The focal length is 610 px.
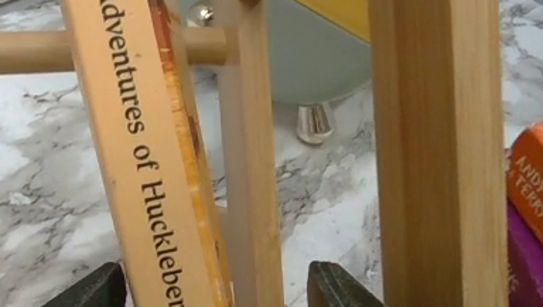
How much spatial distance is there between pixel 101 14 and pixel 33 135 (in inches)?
10.10

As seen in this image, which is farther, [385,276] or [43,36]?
[43,36]

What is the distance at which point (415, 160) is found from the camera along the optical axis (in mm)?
130

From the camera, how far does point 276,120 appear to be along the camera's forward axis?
0.406 metres

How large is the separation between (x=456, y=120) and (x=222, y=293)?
0.058 meters

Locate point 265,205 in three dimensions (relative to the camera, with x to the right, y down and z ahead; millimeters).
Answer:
(-3, 20, 231)

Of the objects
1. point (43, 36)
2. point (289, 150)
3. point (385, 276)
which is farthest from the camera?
point (289, 150)

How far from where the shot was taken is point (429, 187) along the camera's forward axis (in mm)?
126

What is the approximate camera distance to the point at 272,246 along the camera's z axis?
233 millimetres

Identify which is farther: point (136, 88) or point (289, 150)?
point (289, 150)

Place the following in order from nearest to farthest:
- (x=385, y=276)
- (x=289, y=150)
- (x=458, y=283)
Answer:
(x=458, y=283) < (x=385, y=276) < (x=289, y=150)

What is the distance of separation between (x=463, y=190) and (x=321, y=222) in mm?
237

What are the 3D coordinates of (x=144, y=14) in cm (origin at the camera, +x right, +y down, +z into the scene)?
(-2.5, -2.7, 12.2)

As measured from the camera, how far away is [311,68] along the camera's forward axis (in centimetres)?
35.3

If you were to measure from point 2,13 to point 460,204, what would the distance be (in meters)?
0.402

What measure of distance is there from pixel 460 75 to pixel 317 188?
0.842 feet

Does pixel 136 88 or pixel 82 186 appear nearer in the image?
pixel 136 88

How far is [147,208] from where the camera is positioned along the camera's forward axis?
0.123m

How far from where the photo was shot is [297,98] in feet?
1.225

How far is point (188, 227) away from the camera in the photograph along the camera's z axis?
125 mm

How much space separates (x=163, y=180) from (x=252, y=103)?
0.110 metres

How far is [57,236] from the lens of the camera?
307mm

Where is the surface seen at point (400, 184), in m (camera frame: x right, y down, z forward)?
(0.028, 0.007, 0.135)
